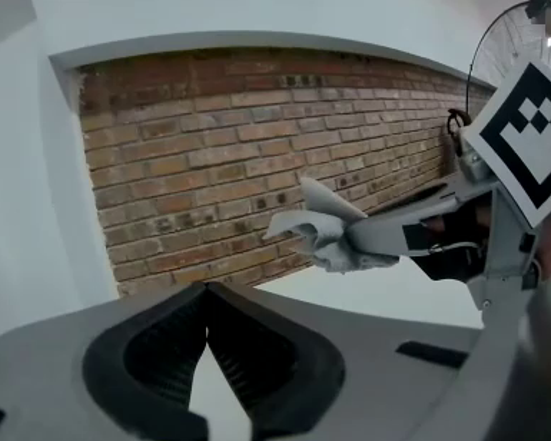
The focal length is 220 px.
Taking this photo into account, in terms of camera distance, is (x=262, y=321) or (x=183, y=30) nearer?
(x=262, y=321)

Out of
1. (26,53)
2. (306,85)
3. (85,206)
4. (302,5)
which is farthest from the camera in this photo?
(306,85)

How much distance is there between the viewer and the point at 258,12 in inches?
18.10

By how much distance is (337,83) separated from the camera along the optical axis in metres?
0.82

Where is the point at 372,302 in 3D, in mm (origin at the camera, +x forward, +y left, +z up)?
(429, -192, -160)

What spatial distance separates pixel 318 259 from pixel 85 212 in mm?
569

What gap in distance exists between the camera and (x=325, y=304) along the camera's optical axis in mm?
445

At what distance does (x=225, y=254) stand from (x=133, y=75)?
64.3cm

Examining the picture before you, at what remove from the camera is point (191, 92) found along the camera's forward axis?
547mm

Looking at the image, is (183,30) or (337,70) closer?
(183,30)

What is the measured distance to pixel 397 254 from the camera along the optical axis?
17.1cm

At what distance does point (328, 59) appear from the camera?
78.1 centimetres

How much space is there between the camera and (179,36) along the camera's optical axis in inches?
15.38

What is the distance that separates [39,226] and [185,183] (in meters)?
0.40

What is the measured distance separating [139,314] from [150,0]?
2.221 ft

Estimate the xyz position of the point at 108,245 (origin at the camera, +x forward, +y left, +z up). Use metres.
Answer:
(0.509, 0.475, -0.094)

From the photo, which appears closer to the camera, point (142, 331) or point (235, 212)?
point (142, 331)

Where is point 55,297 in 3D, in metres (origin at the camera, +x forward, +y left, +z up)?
(0.302, 0.440, -0.194)

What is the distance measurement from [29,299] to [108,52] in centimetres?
64.5

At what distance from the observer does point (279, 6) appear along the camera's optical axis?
488 mm

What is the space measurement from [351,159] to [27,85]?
107.6cm

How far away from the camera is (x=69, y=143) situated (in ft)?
1.17

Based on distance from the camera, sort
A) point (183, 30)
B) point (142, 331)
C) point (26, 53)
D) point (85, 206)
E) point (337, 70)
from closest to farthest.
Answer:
1. point (142, 331)
2. point (26, 53)
3. point (183, 30)
4. point (85, 206)
5. point (337, 70)
